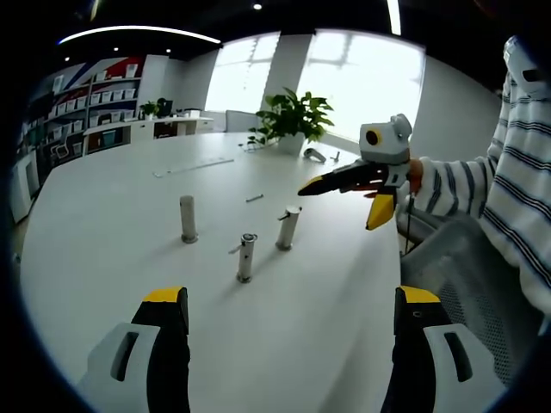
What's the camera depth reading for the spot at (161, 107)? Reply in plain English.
About 2368 mm.
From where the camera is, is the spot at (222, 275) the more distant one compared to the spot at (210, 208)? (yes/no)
No
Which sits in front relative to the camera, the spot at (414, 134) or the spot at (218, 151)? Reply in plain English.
the spot at (218, 151)
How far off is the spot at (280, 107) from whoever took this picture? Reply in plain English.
881 mm.
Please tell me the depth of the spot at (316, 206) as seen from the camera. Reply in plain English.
About 433 mm.
